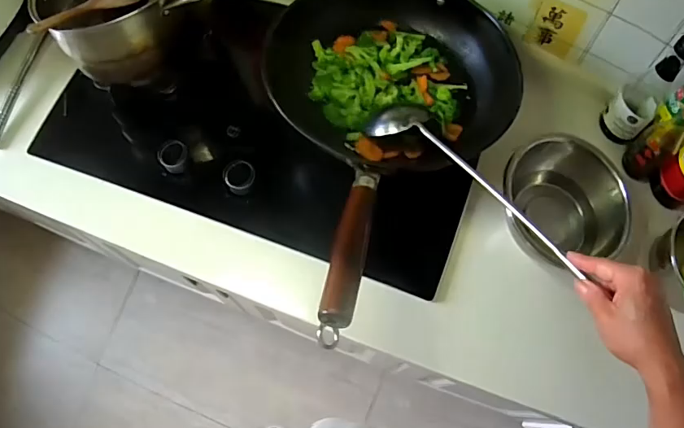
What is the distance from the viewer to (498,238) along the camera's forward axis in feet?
2.25

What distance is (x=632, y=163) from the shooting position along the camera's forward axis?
71.1 cm

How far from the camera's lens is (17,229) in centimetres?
141.6

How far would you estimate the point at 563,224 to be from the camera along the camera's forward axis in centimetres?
68.1

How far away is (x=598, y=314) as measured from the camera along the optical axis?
0.37 metres

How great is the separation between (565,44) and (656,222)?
31.3 centimetres

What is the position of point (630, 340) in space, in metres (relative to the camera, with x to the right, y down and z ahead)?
(0.229, 0.091, 0.338)

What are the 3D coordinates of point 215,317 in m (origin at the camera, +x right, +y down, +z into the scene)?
(-0.348, 0.281, 1.325)

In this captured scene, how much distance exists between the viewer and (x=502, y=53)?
0.62 m

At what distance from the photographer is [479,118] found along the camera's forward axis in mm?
661

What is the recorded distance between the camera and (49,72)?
0.79 meters

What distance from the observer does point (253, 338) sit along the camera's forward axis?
4.256ft

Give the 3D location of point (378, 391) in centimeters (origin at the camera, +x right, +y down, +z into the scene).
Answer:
(10.0, 47.4, 128.8)
